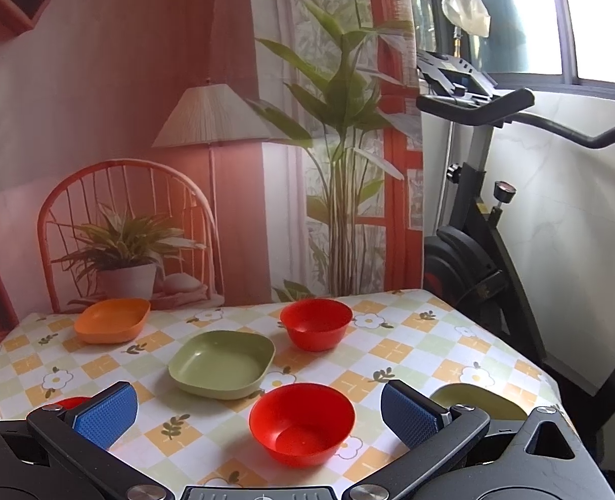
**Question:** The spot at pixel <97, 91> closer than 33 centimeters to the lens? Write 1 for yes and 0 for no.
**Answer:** 0

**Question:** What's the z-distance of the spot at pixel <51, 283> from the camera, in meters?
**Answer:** 0.743

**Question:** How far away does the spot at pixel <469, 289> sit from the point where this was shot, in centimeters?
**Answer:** 91.5

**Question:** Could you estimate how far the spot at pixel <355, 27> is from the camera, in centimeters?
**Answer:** 75.9

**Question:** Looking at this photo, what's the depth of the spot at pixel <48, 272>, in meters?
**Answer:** 0.728

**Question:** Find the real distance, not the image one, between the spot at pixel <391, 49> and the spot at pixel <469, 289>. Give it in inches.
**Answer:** 24.3

